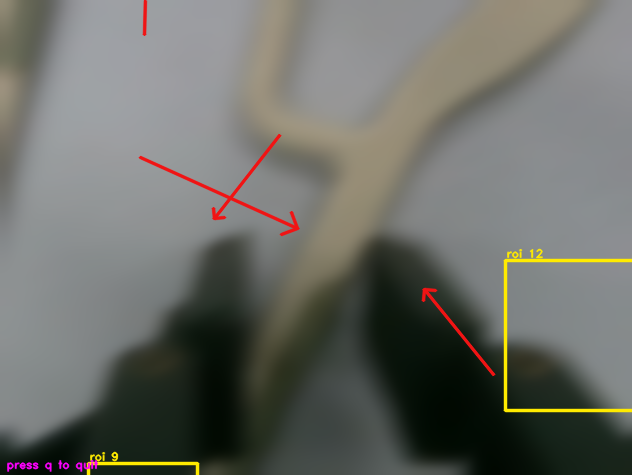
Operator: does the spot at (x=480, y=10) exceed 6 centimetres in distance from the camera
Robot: Yes
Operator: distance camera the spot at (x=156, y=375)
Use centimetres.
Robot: 6.2 centimetres
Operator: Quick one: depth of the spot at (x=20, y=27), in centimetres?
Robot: 10.3 centimetres
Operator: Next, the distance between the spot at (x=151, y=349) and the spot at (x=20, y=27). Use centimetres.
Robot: 8.0 centimetres
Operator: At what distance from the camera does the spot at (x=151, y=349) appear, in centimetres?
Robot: 6.8 centimetres
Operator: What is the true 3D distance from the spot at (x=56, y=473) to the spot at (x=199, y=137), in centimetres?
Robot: 7.1 centimetres
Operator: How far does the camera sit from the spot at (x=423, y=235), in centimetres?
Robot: 11.2 centimetres
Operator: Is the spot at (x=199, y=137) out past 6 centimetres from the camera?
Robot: Yes
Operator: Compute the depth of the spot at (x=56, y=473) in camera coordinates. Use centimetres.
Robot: 6.0 centimetres
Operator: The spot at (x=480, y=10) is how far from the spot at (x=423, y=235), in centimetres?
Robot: 4.8 centimetres
